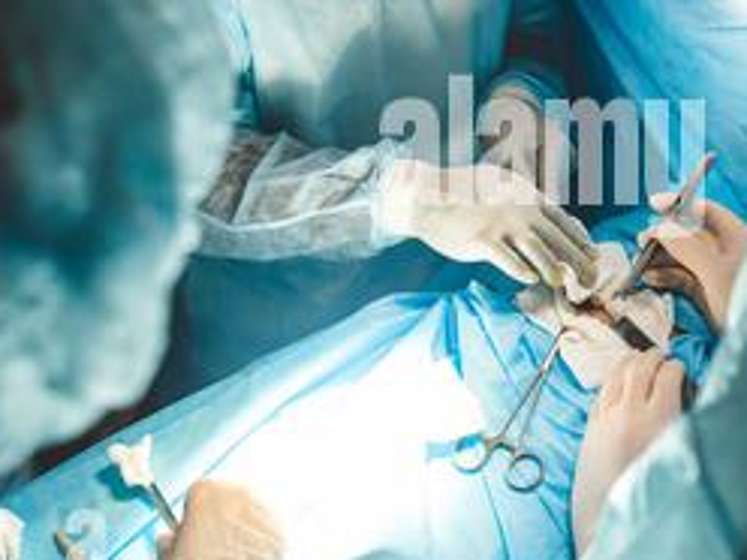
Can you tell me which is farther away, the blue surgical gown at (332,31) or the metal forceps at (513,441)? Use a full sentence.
Between the blue surgical gown at (332,31) and the metal forceps at (513,441), the more distant from the lens is the blue surgical gown.
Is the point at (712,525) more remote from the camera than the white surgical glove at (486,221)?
no
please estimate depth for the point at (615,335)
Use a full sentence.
The point at (615,335) sits 92.7 cm from the camera.
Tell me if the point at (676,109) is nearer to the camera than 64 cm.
no
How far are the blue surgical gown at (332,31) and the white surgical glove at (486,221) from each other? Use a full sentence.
distance from the blue surgical gown at (332,31) to the white surgical glove at (486,221) is roughly 26.0 cm
